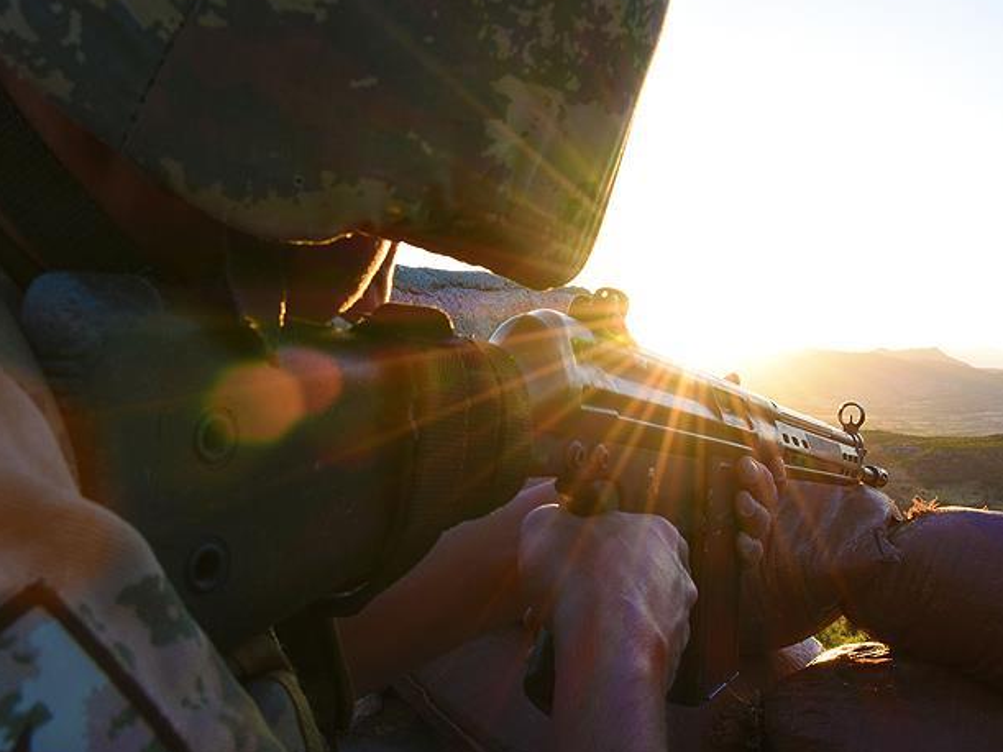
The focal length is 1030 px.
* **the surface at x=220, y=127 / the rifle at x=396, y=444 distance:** 8.7 inches.
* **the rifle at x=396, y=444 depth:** 26.2 inches.
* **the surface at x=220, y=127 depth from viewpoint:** 22.7 inches.
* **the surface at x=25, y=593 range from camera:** 16.3 inches.
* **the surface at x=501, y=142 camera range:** 25.9 inches.
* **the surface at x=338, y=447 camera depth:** 24.8 inches.
